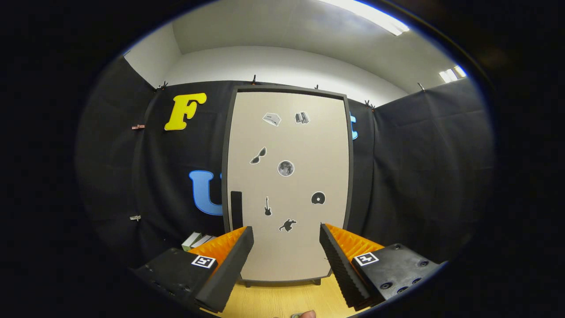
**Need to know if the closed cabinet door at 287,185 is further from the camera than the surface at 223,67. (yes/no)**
No.

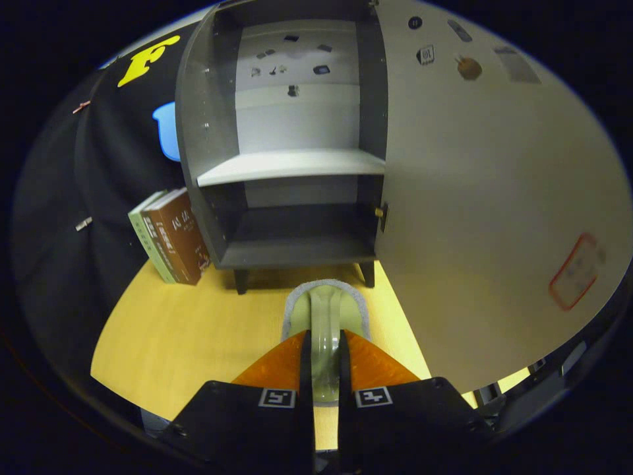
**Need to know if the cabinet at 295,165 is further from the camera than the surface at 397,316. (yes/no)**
No.

